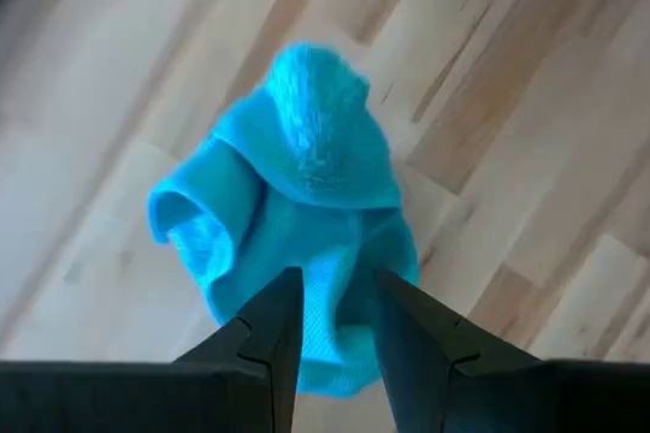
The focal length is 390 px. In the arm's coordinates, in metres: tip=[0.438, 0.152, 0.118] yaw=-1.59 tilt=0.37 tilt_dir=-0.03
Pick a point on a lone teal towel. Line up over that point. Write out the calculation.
Lone teal towel: pixel (293, 205)
Spot straight below the gripper: (327, 266)
Offset right in the image: about -0.016 m
Offset up in the image: about 0.027 m
Image right, in the arm's axes = (cos(yaw), sin(yaw)) = (cos(-1.59), sin(-1.59)) = (-0.019, -1.000)
Image up, in the arm's axes = (-sin(yaw), cos(yaw)) = (1.000, -0.019)
Move = offset right * image right + offset up * image up = -0.016 * (-0.019, -1.000) + 0.027 * (1.000, -0.019) = (0.027, 0.015) m
Goal = tip + move = (0.438, 0.152) + (0.027, 0.015) = (0.465, 0.167) m
Distance to move = sqrt(0.027^2 + 0.015^2) = 0.031 m
Lined up before the move (within 0.02 m)? 0.031 >= 0.02, so no
